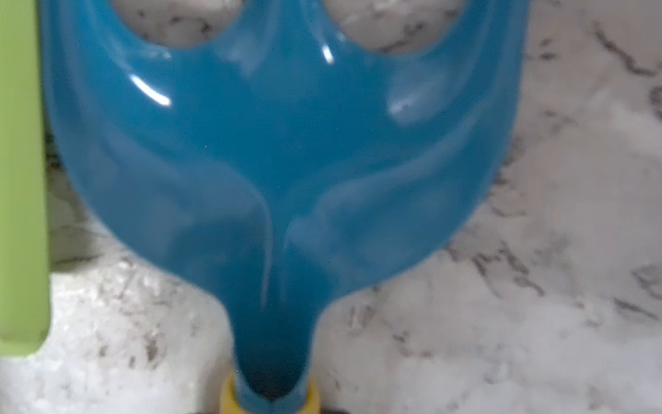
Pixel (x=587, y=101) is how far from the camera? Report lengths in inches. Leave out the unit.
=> 3.5
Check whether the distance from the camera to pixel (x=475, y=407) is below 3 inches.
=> no
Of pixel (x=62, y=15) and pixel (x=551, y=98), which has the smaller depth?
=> pixel (x=62, y=15)
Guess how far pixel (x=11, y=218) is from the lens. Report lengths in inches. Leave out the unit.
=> 2.8
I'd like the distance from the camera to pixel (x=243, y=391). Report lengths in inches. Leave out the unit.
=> 3.3
